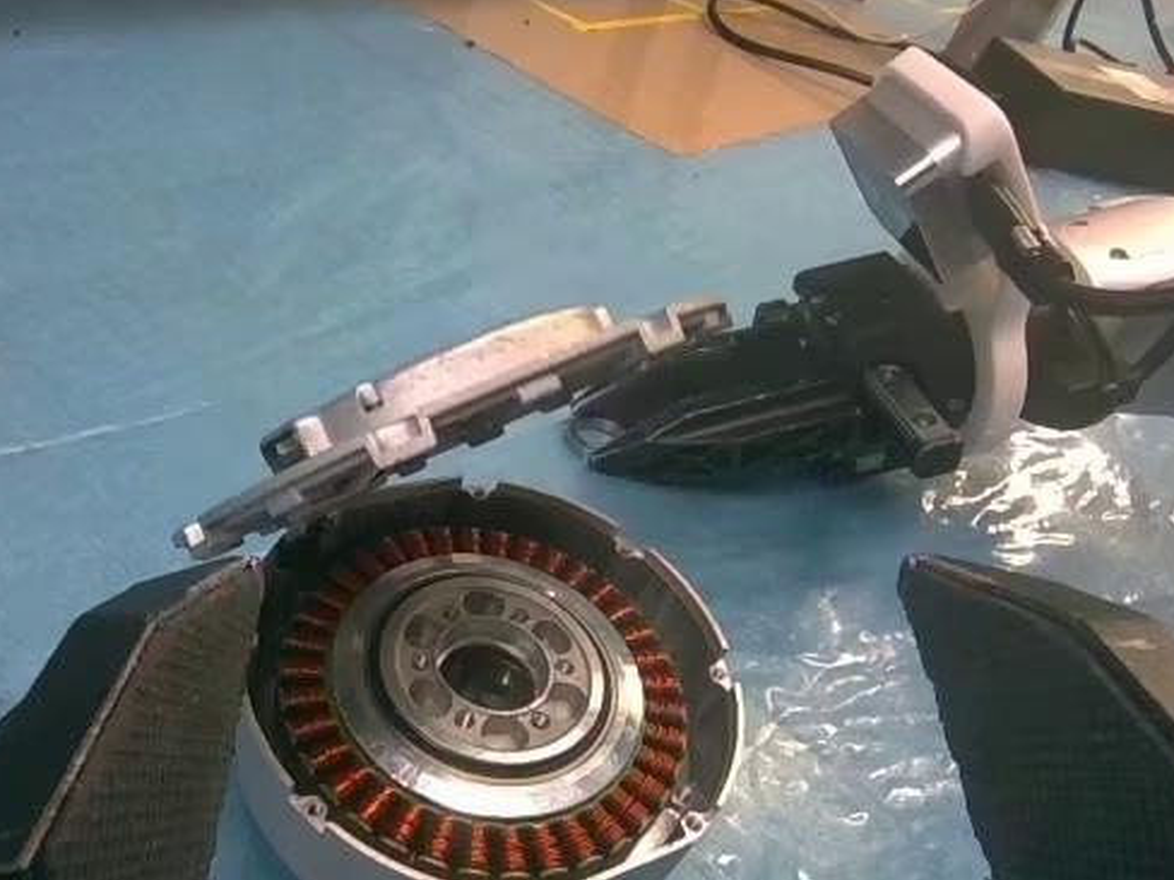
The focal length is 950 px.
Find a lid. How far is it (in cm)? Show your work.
Pixel: (446, 393)
Endpoints: (421, 360), (458, 444)
Size in the image = √((458 - 421)² + (444 - 360)²) = 92 px
Real size ≈ 1.3 cm
Depth = focal length × real size / size in the image = 950 × 1.3 / 92 = 13.4 cm
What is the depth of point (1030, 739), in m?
0.08
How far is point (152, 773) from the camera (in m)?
0.07
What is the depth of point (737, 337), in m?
0.28
